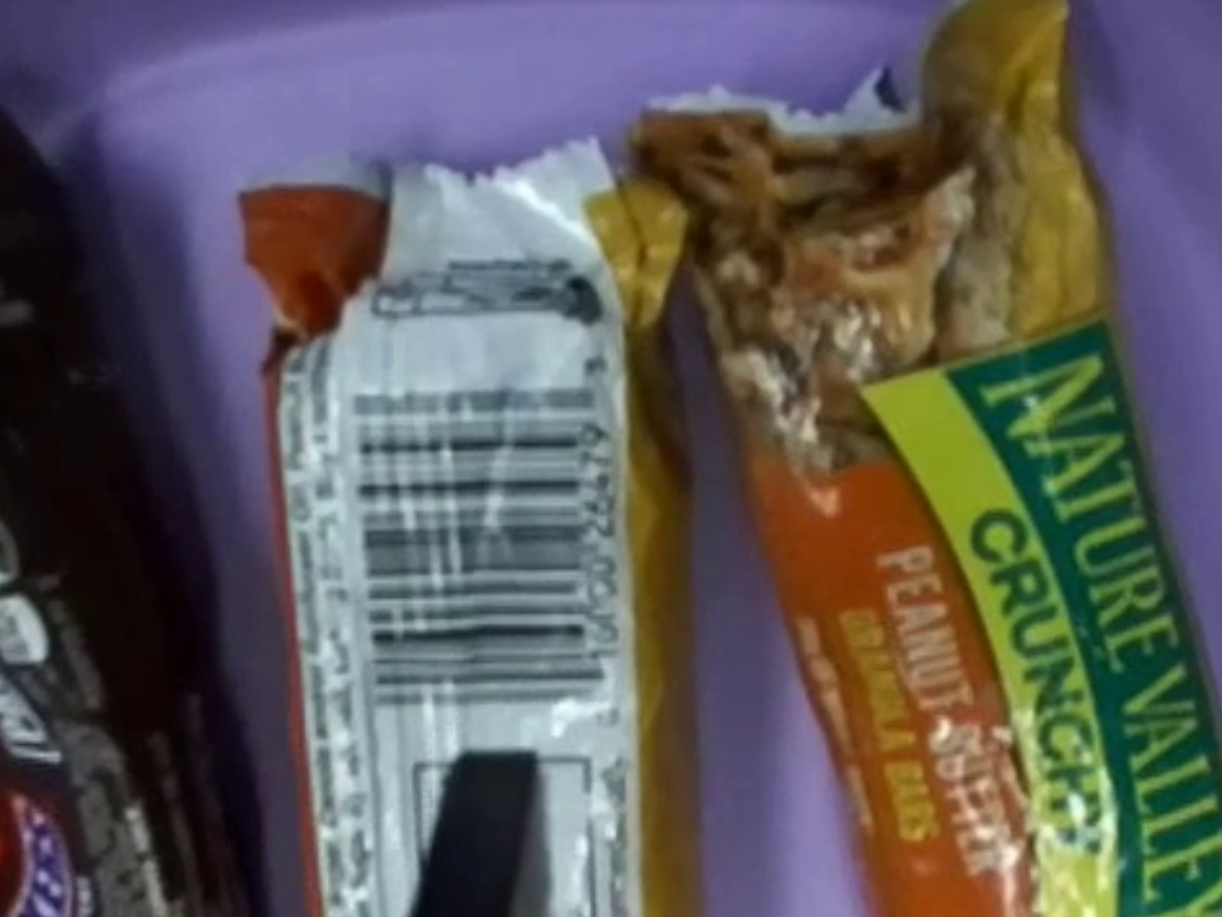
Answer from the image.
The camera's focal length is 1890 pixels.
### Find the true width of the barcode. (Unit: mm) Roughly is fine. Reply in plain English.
The true width of the barcode is 23 millimeters.

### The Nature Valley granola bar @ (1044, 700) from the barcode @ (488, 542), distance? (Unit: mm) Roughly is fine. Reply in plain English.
The straight-line distance between the Nature Valley granola bar and the barcode is 57 millimeters.

